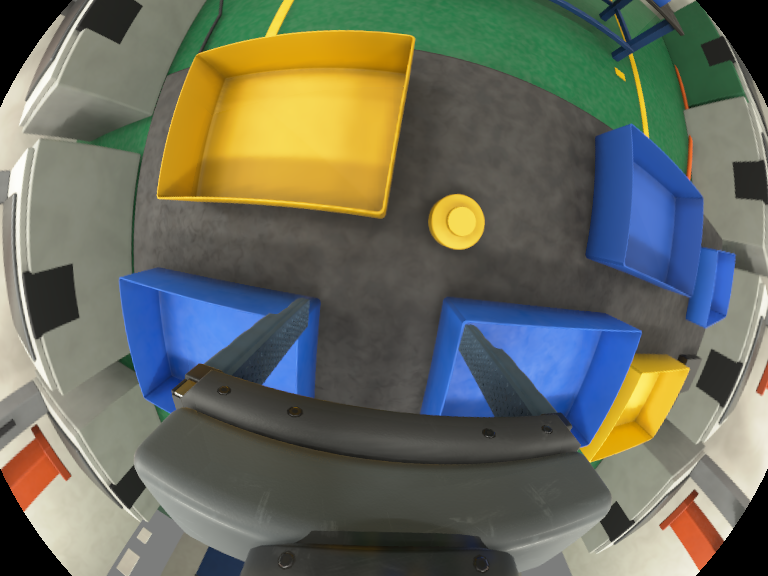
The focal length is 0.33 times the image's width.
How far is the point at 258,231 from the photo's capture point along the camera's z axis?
0.47 metres

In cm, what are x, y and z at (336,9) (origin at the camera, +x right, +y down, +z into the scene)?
(-29.9, -175.3, 89.5)

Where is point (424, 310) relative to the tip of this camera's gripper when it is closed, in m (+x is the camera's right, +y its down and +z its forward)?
(0.079, 0.014, 0.297)

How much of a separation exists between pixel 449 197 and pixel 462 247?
92mm

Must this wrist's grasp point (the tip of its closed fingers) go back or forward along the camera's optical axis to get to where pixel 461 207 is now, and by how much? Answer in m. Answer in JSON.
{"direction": "forward", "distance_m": 0.198}

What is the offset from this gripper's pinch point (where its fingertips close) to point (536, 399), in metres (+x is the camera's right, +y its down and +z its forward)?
(0.072, 0.023, -0.105)

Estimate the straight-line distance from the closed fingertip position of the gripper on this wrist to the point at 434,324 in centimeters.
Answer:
32.3

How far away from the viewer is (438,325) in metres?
0.51

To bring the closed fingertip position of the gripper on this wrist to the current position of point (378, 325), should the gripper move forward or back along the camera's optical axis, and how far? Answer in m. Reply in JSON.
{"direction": "forward", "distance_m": 0.306}

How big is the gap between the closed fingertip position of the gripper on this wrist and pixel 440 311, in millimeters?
318

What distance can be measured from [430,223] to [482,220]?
0.314 ft

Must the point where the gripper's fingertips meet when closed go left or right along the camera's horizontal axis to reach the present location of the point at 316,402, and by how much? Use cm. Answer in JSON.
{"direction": "left", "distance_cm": 2.2}

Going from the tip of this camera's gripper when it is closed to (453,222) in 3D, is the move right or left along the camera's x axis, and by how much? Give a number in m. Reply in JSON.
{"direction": "right", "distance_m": 0.115}

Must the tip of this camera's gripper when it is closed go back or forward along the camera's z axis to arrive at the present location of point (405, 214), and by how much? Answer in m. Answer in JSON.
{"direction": "forward", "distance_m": 0.256}

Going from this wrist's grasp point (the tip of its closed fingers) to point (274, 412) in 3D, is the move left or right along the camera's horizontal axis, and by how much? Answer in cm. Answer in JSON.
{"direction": "left", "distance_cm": 3.3}

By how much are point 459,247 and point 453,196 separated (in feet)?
0.30

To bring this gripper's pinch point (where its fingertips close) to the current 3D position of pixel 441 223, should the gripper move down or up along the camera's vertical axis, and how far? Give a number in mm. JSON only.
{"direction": "up", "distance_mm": 143}

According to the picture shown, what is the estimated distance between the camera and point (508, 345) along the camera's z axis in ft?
1.69

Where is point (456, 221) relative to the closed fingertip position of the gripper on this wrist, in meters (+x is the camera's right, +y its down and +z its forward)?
(0.120, -0.143, 0.204)

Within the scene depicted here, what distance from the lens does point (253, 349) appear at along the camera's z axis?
0.363ft
